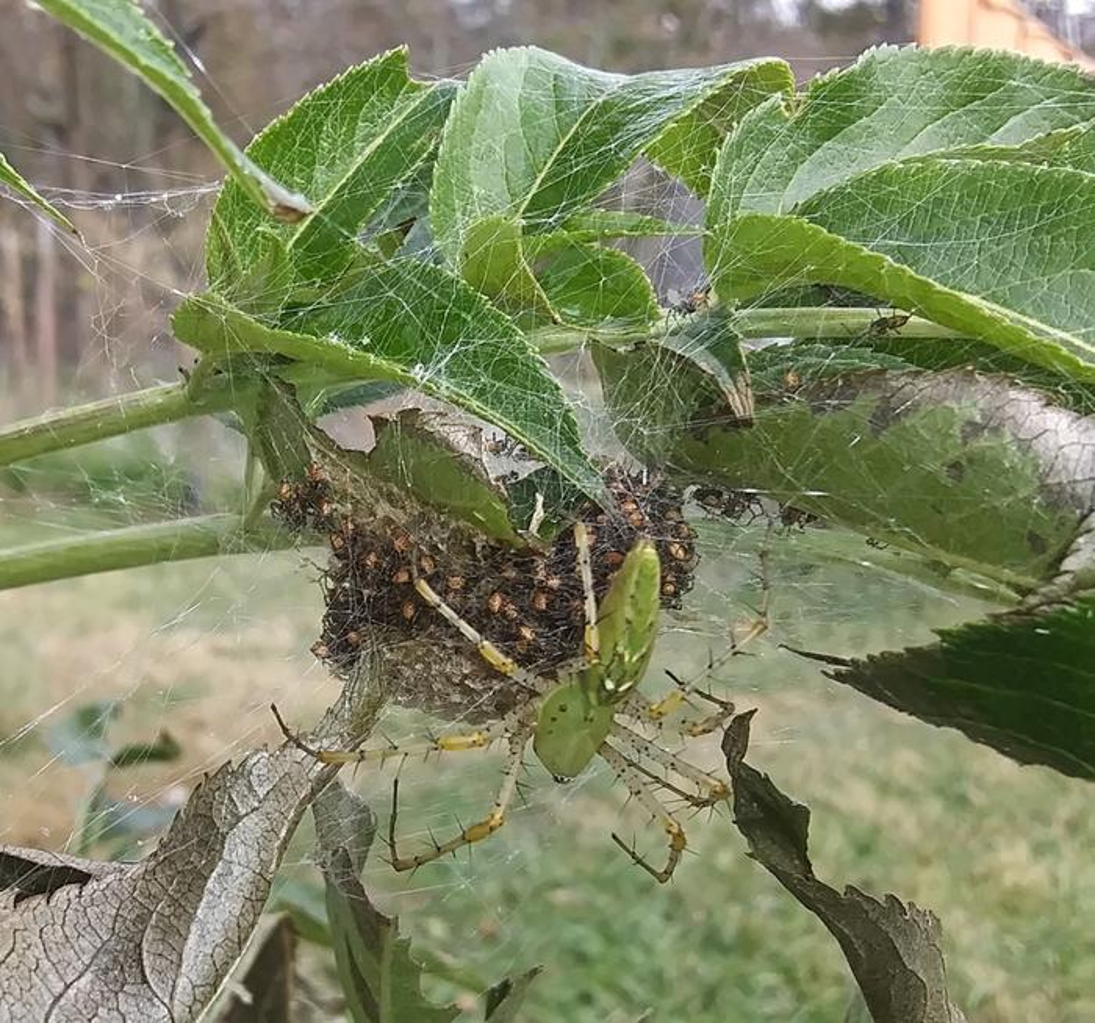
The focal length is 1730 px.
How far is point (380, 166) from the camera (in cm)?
14.9
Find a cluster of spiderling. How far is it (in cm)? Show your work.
Pixel: (481, 576)
Edges: (324, 585), (696, 560)
Size in the image = √((696 − 324)² + (585 − 560)²) = 373 px
Real size ≈ 3.4 cm
Distance = focal length × real size / size in the image = 1730 × 3.4 / 373 = 15.8 cm
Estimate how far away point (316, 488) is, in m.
0.15
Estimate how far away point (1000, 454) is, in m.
0.14
